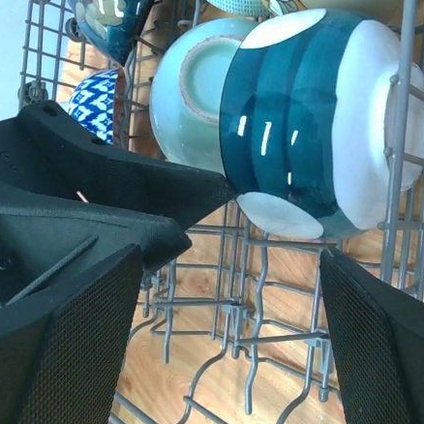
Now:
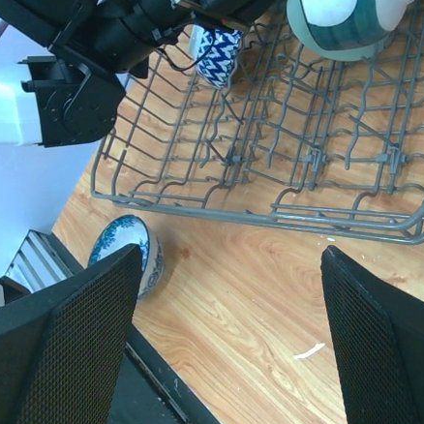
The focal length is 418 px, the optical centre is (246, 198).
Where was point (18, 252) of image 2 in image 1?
out of view
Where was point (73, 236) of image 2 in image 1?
hidden
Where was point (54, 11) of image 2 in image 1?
moved
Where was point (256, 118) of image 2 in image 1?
hidden
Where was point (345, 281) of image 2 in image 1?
on the gripper
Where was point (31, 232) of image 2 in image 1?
hidden
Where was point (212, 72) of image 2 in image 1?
hidden
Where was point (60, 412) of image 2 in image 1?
on the gripper
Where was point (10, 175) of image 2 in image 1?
out of view
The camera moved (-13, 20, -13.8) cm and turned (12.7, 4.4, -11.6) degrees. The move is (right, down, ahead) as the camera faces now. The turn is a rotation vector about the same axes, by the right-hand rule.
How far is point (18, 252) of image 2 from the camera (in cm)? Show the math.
Match in image 1: out of view, so can't triangulate
Depth ≈ 80.0 cm
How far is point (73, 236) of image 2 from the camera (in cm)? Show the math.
Match in image 1: hidden, so can't triangulate
Depth ≈ 70.1 cm
